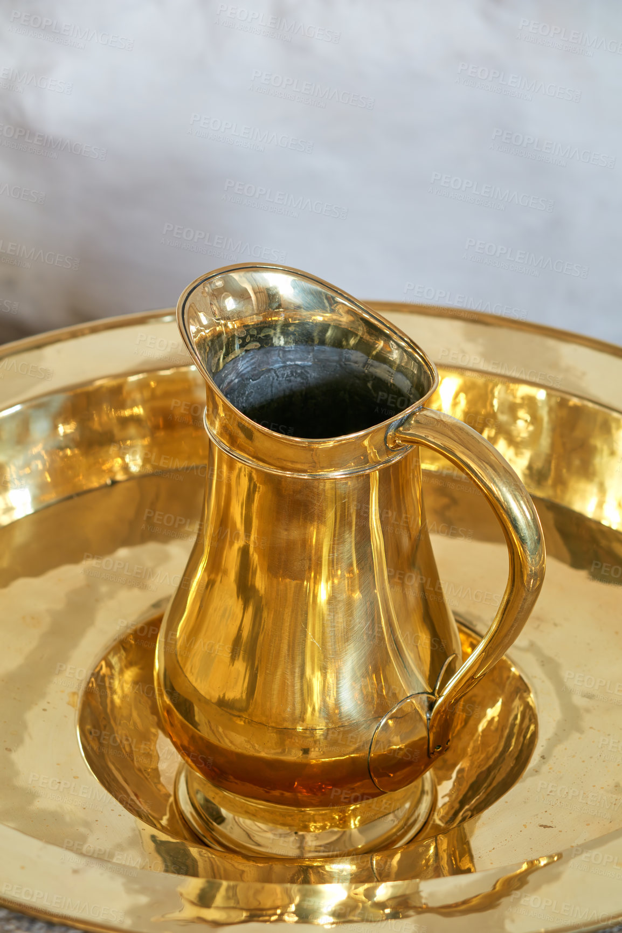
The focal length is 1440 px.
Query: The gold jug near (319, 573): how wide?
Result: 16.6 cm
Query: Bigger in real life: the gold jug near (319, 573) or the jug foot?
Result: the gold jug
Query: What is the longest dimension of the curved handle joint?
Result: 13.7 cm
